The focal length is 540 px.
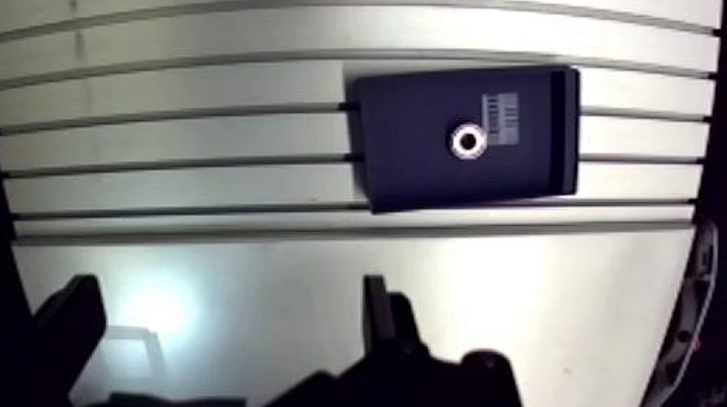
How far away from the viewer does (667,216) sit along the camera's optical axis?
56.6cm

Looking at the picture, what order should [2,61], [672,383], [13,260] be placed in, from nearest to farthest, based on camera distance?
[2,61]
[13,260]
[672,383]

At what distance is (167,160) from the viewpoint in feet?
1.663

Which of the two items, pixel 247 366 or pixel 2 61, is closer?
pixel 2 61

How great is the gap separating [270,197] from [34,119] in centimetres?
26.4

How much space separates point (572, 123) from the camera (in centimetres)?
48.9

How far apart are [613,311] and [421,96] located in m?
0.351

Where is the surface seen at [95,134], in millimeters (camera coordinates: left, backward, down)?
(266, -491, -71)

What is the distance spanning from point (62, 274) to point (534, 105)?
529 mm

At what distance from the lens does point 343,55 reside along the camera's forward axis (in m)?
0.486

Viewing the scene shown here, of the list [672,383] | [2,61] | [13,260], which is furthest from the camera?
[672,383]

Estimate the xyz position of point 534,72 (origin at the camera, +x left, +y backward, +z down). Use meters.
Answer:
(-0.164, -0.490, -0.125)

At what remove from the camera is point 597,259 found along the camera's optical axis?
56.8 cm

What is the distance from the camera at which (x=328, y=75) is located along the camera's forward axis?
0.488 metres

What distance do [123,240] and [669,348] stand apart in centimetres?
68.7

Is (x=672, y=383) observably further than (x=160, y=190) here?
Yes

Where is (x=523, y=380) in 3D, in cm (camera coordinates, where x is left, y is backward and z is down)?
(-20.0, -62.5, 21.7)

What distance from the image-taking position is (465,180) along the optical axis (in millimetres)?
527

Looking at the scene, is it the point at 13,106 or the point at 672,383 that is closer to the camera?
the point at 13,106

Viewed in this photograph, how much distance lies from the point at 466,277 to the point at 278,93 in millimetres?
271

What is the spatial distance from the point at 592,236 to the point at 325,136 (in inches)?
12.10

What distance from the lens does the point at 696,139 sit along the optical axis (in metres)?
0.532

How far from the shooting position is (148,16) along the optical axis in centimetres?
45.9
